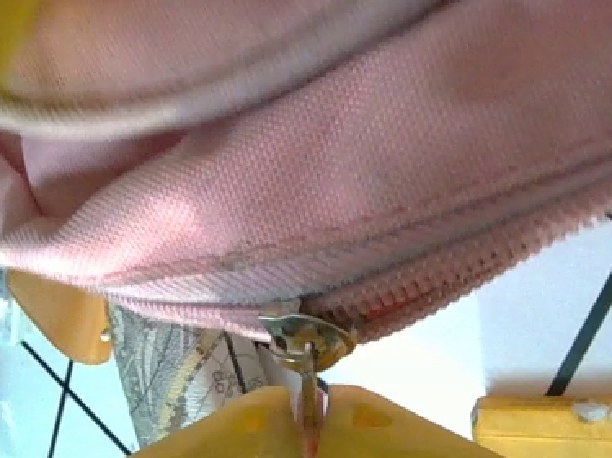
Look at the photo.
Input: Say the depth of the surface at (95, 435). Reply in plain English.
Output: Looks like 323 mm.
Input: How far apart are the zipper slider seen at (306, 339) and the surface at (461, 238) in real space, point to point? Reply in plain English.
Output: Around 23 mm.
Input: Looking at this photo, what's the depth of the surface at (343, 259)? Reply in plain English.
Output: That's 76 mm.
